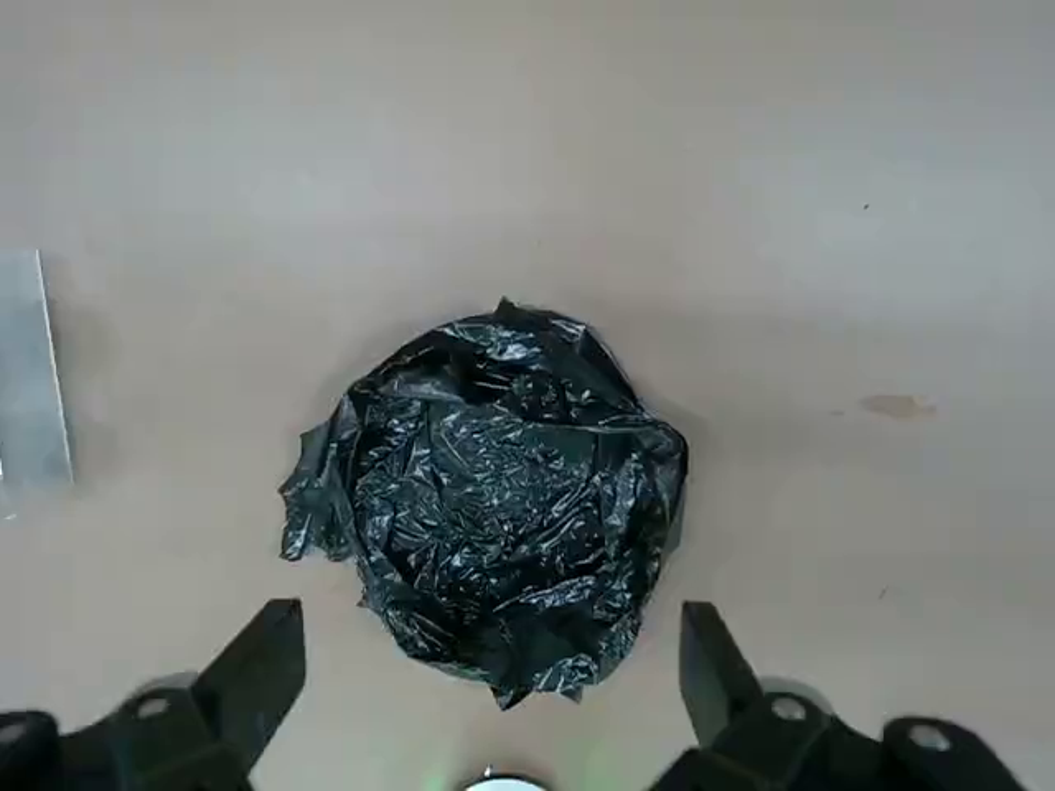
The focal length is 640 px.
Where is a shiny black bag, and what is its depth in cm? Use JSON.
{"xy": [497, 482], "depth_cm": 62.4}
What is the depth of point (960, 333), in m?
0.607
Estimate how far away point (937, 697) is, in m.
0.706
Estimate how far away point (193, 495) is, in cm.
63.3
